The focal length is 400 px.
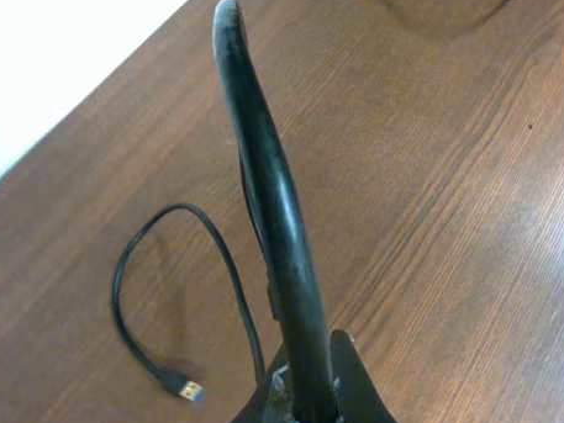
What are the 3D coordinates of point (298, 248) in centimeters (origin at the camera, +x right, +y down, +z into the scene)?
(0.3, 0.6, 6.0)

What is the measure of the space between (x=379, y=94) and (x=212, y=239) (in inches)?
8.69

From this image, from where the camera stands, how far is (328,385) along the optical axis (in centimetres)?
6.4

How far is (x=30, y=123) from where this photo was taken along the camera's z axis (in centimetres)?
45.9

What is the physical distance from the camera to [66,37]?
0.444m

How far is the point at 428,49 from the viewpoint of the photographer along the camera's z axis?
1.364ft

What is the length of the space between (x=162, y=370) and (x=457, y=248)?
258mm

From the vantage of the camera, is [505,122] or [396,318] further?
[505,122]

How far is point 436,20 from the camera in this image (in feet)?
1.418

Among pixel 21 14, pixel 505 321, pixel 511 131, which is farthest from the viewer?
pixel 21 14

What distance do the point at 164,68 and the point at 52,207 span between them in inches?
7.77

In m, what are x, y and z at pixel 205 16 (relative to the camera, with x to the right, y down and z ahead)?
(-0.094, -0.244, 0.512)

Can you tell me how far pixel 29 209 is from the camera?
1.422ft

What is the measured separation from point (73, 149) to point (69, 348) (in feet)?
0.697

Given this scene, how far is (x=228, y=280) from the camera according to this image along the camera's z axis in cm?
35.2

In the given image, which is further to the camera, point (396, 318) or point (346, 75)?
point (346, 75)

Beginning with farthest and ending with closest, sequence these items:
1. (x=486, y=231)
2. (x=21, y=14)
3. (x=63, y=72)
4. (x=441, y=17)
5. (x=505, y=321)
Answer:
(x=63, y=72) → (x=441, y=17) → (x=21, y=14) → (x=486, y=231) → (x=505, y=321)

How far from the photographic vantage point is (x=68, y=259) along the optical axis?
1.300ft

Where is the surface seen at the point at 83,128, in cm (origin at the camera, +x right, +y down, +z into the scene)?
(-21.8, -9.2, 46.8)

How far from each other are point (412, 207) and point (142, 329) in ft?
0.830

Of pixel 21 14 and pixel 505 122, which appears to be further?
pixel 21 14

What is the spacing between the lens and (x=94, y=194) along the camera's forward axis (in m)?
0.424

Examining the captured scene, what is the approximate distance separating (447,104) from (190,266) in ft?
0.950
